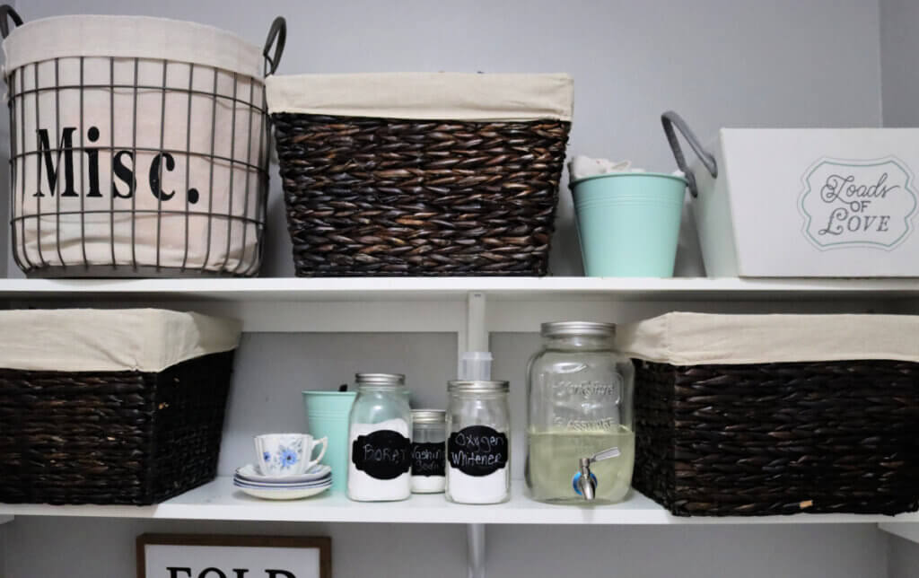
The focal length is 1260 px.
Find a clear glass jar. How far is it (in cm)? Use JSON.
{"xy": [579, 415], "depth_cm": 186.2}
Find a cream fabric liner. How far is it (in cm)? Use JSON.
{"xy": [424, 94], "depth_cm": 182.6}
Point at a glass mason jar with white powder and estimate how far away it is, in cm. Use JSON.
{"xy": [380, 439], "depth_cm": 185.3}
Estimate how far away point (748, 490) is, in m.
1.777
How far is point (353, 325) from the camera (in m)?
2.107
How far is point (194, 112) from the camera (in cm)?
184.5
